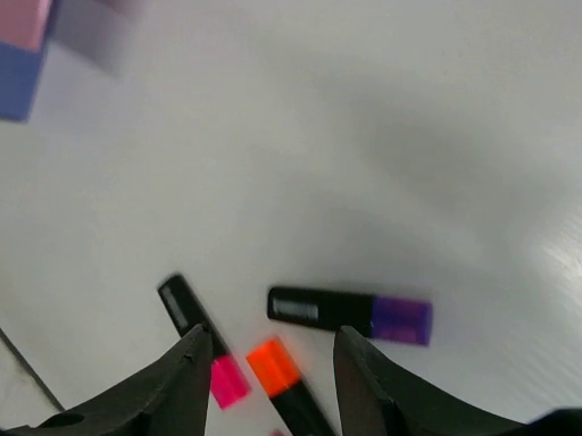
Shove the orange-capped highlighter near x=276, y=371 toward the purple cap near x=400, y=320: does it go right or left in this picture? -> Right
Supposing the image were spun a quarter turn four times, would the purple cap near x=400, y=320 lie to the left or right of the orange-capped highlighter near x=276, y=371? -> Right
